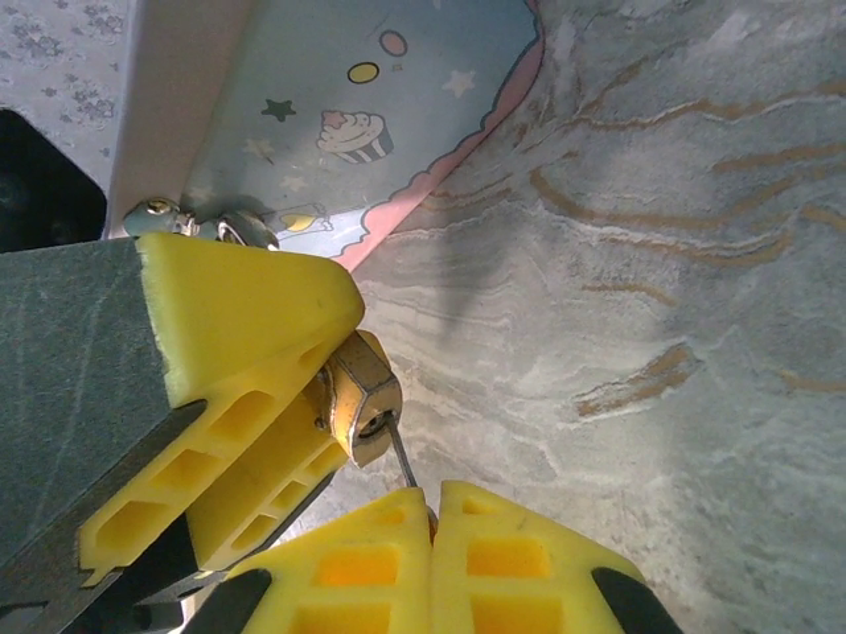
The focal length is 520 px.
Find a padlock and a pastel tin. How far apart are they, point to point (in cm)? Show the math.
Padlock: pixel (358, 394), depth: about 9.0 cm
Pastel tin: pixel (372, 119), depth: about 11.7 cm
Difference across the image: about 5.8 cm
Depth difference = 11.7 - 9.0 = 2.7 cm
Distance = sqrt(difference across the image^2 + depth difference^2) = sqrt(5.8^2 + 2.7^2) = 6.4 cm
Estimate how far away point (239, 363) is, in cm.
7.2
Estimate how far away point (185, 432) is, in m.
0.069
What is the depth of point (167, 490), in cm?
7.4
